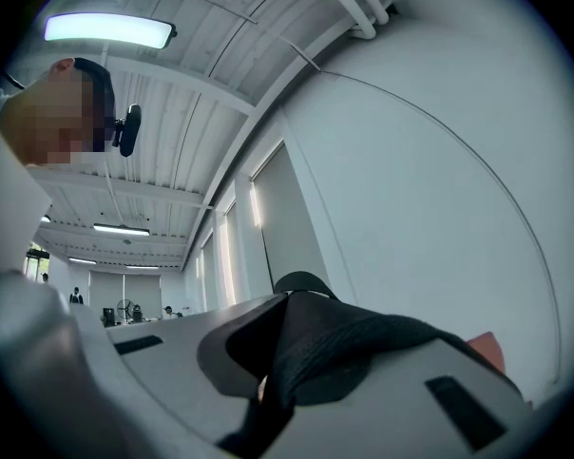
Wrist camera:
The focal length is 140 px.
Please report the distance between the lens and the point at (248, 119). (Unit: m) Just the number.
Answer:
1.148
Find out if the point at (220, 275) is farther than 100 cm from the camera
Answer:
Yes
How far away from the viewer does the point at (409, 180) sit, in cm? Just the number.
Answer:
43.0
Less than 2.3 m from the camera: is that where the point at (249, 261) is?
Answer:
Yes
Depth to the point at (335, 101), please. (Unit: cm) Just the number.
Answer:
69.2
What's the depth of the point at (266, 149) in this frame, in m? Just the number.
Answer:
1.390
